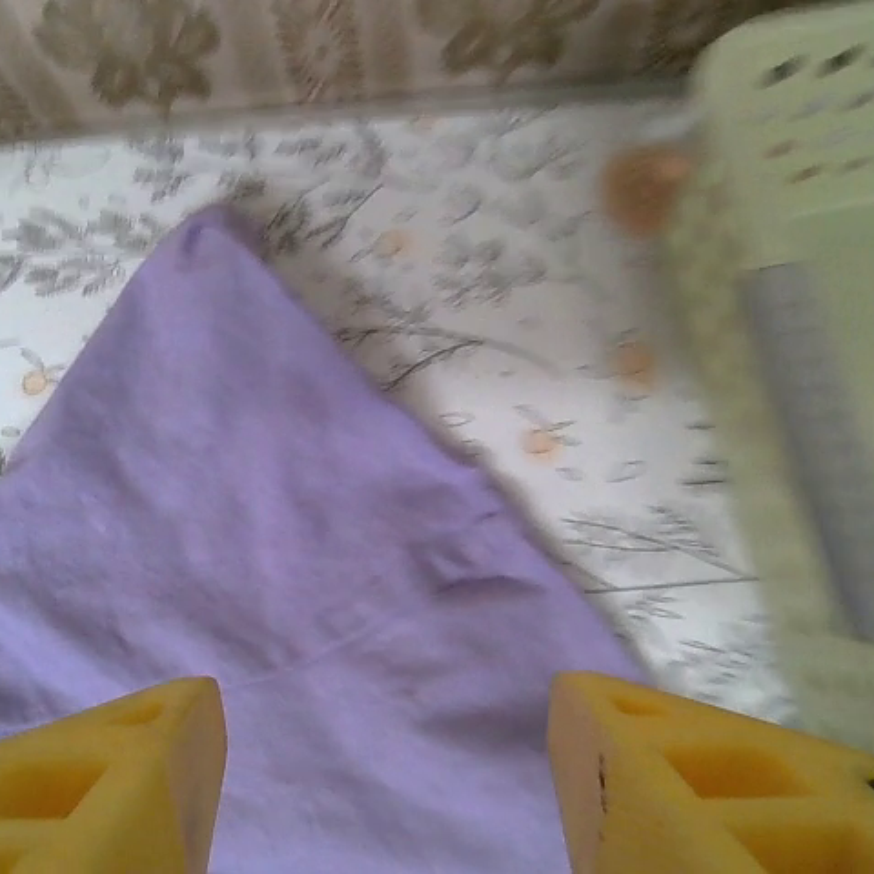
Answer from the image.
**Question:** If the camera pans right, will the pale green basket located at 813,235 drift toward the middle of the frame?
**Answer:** yes

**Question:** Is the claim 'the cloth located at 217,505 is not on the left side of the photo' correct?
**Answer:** no

